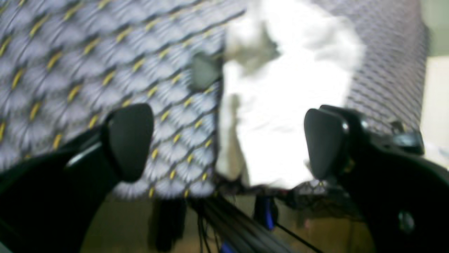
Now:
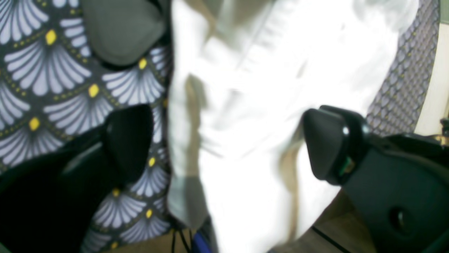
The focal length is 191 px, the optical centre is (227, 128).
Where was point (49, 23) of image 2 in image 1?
[179, 70]
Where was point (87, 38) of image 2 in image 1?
[190, 76]
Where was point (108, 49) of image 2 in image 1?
[198, 81]
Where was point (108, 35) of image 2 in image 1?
[199, 75]
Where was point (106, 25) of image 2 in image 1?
[198, 71]
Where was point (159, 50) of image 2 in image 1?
[218, 82]
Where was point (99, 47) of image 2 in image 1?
[195, 80]
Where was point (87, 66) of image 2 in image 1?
[189, 88]
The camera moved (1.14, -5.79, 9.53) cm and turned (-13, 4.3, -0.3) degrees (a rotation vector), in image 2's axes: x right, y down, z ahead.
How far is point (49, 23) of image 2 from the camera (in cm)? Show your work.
Match in image 1: (179, 70)
Lens distortion: small
Corrected for the turn = (179, 70) rotated by (13, -4.3, 0.3) degrees = (158, 16)
Disparity in x = 158 - 49 = 109 px
Pixels from centre = 158 - 227 = -69 px
Depth = (focal length × move right - pixels from centre × move ahead) / disparity = (191 × 1.14 - (-69) × 9.53) / 109 = (217.74 - (-657.57)) / 109 = 875.31 / 109 = 8.0 cm
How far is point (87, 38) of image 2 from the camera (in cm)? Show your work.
Match in image 1: (190, 76)
Lens distortion: small
Corrected for the turn = (190, 76) rotated by (13, -4.3, 0.3) degrees = (171, 24)
Disparity in x = 171 - 87 = 84 px
Pixels from centre = 171 - 227 = -56 px
Depth = (focal length × move right - pixels from centre × move ahead) / disparity = (191 × 1.14 - (-56) × 9.53) / 84 = (217.74 - (-533.68)) / 84 = 751.42 / 84 = 8.9 cm
